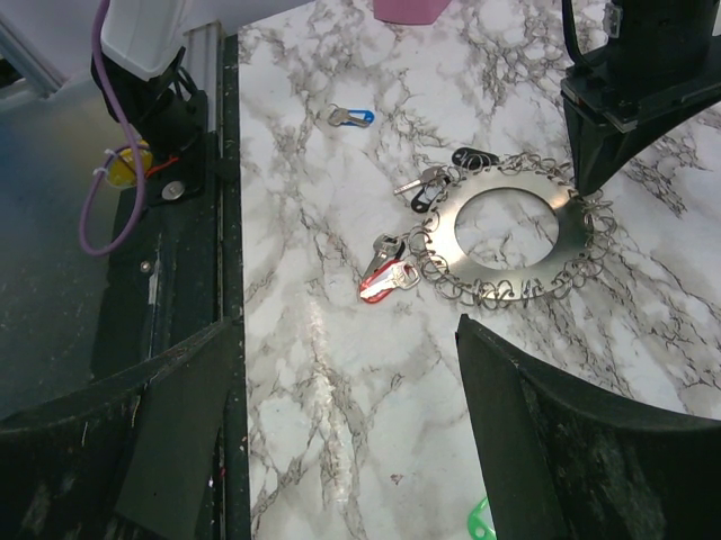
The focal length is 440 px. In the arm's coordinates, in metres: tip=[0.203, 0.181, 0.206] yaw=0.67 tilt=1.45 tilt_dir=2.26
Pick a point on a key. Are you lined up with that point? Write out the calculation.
Key: pixel (429, 174)
Where the gripper would land, going straight down: (414, 449)
Error right in the picture ≈ 0.035 m
Error up in the picture ≈ 0.255 m
Picture right, in the arm's axes = (cos(yaw), sin(yaw)) = (cos(0.67), sin(0.67)) = (0.784, 0.621)
Picture up, in the arm's axes = (-sin(yaw), cos(yaw)) = (-0.621, 0.784)
Move = error right · picture right + error up · picture up = 0.035 · (0.784, 0.621) + 0.255 · (-0.621, 0.784) = (-0.131, 0.222) m
Target = tip + move = (0.203, 0.181) + (-0.131, 0.222) = (0.072, 0.403) m
Length of the move = √((-0.131)² + 0.222²) = 0.258 m
Lined up (within 0.02 m)? 0.258 ≥ 0.02, so no
